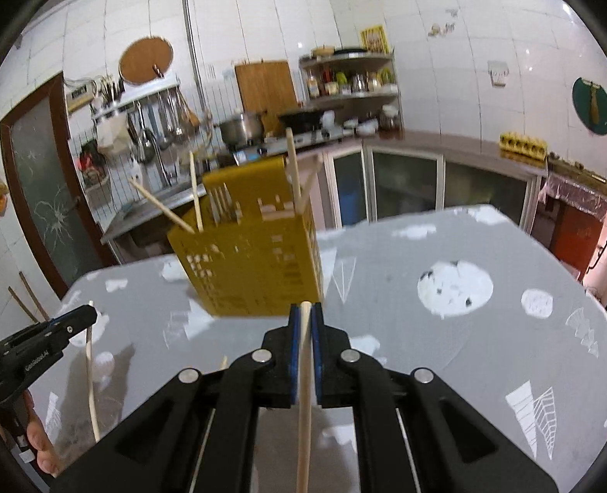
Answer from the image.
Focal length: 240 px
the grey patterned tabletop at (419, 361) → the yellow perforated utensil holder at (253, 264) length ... 190 mm.
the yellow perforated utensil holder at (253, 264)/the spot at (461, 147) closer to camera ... The yellow perforated utensil holder at (253, 264).
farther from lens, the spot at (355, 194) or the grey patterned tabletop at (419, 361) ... The spot at (355, 194).
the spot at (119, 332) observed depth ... 273 mm.
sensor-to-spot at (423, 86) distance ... 1274 mm.
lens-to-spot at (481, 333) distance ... 187 mm.
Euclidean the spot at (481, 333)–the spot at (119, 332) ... 486 mm.
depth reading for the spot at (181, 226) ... 246 mm.
